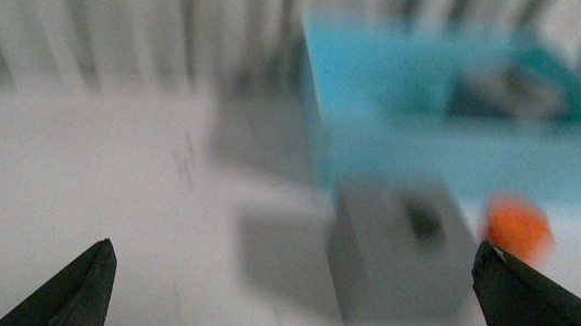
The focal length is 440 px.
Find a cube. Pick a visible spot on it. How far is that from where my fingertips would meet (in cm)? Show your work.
Where the fingertips would meet: pixel (284, 245), depth: about 10.2 cm
Cube: pixel (395, 249), depth: about 30.5 cm
Ahead = object depth - fingertip depth = 30.5 - 10.2 = 20.3 cm
Right of the fingertips: about 9.5 cm
Down from the fingertips: about 4.6 cm
Total distance = sqrt(ahead^2 + right^2 + down^2) = sqrt(20.3^2 + 9.5^2 + 4.6^2) = 22.9 cm
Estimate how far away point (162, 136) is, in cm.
52.6
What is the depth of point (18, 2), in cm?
54.2
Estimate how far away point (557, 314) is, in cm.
7.5
